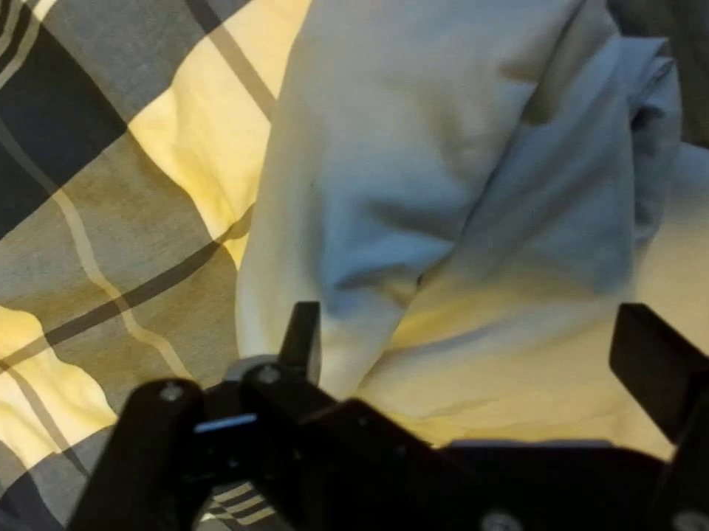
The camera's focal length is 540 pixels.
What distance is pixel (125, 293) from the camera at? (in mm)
332 millimeters.
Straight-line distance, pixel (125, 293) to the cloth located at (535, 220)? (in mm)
251 millimeters.
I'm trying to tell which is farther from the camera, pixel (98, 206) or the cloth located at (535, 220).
Pixel (98, 206).
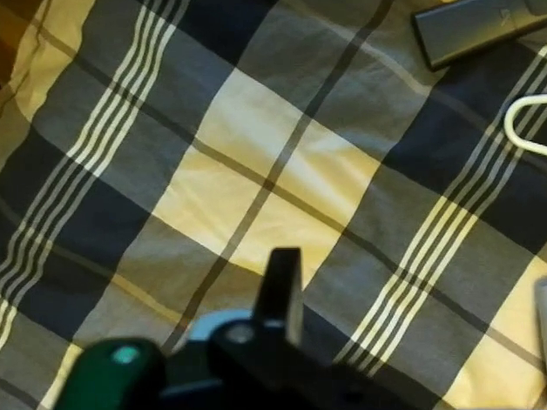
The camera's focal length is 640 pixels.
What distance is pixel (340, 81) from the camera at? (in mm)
558 millimeters.
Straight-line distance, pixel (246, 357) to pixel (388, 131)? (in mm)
463 millimeters.
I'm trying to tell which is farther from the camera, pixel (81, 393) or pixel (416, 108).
Pixel (416, 108).
